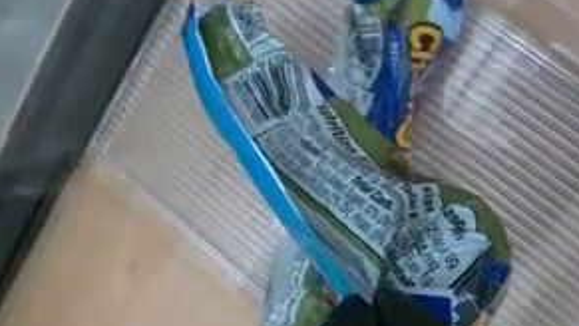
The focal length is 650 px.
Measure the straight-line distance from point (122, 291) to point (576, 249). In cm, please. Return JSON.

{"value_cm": 15.7}

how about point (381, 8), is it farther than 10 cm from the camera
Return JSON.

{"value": true}

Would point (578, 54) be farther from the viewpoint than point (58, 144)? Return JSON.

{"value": false}

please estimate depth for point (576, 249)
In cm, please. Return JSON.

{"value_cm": 18.3}

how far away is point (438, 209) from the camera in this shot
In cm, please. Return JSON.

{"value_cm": 11.4}

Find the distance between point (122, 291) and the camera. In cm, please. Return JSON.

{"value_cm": 23.8}

